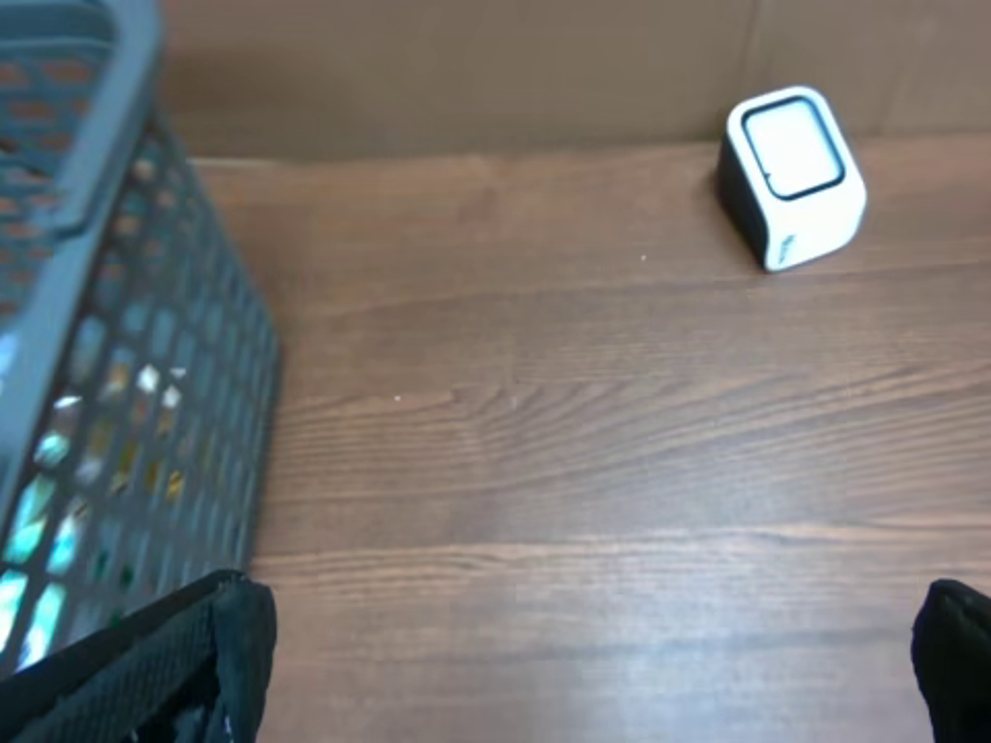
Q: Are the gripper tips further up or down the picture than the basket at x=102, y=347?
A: The gripper tips are further down in the picture.
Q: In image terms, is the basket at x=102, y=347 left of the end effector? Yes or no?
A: yes
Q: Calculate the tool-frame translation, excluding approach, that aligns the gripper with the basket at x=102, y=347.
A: The in-plane displacement from the gripper axis to the basket at x=102, y=347 amounts to 20.3 centimeters left and 4.2 centimeters down.
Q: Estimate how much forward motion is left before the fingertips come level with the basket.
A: Measured along the approach axis, the fingertips are short of the basket by 18.6 centimeters.
